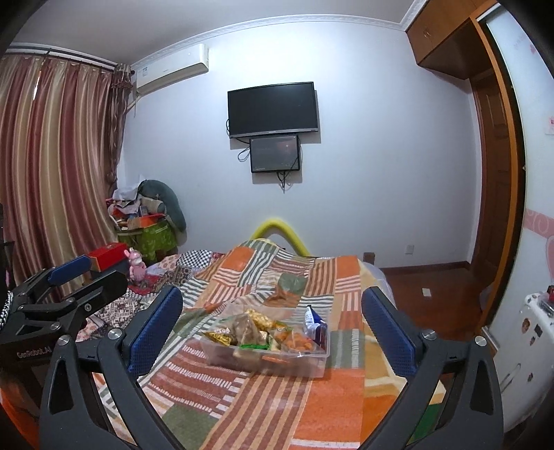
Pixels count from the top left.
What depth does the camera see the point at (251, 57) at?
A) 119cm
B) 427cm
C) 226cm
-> A)
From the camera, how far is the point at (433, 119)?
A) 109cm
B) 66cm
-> A)
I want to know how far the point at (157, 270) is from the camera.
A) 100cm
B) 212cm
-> A)
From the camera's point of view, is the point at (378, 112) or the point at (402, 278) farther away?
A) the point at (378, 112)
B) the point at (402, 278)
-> B)
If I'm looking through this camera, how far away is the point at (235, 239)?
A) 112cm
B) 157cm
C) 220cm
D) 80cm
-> B)
